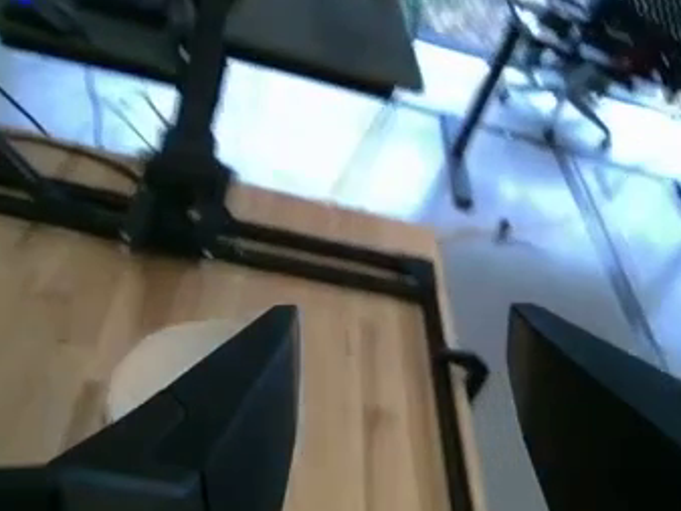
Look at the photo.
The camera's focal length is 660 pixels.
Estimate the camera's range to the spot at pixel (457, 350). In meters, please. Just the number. 0.880
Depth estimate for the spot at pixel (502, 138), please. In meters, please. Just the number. 3.665
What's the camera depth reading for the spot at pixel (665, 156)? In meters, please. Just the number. 4.051
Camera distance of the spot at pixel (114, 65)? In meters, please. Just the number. 1.122
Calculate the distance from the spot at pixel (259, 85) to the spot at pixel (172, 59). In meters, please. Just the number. 2.178
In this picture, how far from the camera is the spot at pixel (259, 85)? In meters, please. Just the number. 3.274
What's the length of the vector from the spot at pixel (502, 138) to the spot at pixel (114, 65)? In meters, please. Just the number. 2.878
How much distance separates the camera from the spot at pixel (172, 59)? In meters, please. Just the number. 1.158
